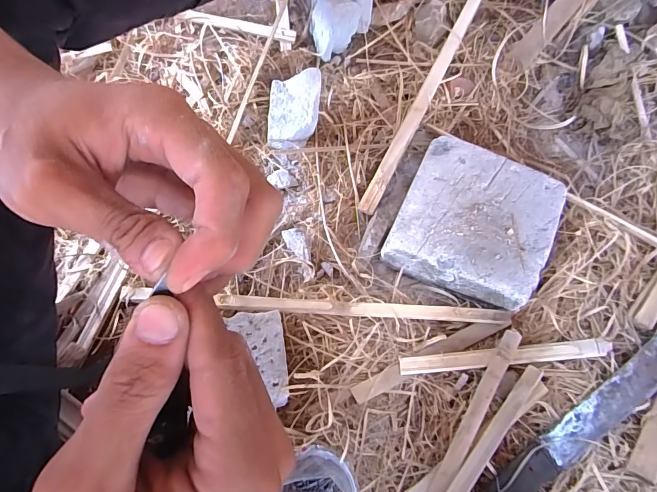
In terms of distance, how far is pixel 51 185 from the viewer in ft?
0.451

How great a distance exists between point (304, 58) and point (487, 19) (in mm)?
361

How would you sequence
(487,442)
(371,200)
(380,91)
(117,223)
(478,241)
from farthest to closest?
(380,91)
(371,200)
(478,241)
(487,442)
(117,223)

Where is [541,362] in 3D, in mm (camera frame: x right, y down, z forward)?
(274, 151, 508)

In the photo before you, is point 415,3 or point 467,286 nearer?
point 467,286

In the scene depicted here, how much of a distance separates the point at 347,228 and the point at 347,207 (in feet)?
0.107

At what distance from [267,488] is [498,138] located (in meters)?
0.697

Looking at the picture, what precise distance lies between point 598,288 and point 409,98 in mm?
413

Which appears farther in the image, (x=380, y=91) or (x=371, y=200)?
(x=380, y=91)

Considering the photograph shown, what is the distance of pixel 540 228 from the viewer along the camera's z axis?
533 millimetres

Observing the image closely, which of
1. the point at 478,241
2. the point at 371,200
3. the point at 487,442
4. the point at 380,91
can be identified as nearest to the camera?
the point at 487,442

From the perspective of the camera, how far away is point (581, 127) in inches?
25.49

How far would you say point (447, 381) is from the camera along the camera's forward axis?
510 millimetres

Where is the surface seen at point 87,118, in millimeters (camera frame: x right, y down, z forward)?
(-89, -47, 144)

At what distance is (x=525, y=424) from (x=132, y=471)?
0.488 m

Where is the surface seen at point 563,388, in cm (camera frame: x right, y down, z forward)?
(29.7, 18.0, 49.7)

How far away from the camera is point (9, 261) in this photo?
12.40 inches

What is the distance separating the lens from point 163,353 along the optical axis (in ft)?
0.432

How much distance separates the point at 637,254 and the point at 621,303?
0.085m

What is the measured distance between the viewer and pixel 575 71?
2.403ft

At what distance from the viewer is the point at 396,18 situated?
715 millimetres

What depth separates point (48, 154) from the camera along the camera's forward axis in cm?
14.0

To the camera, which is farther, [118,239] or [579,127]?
[579,127]
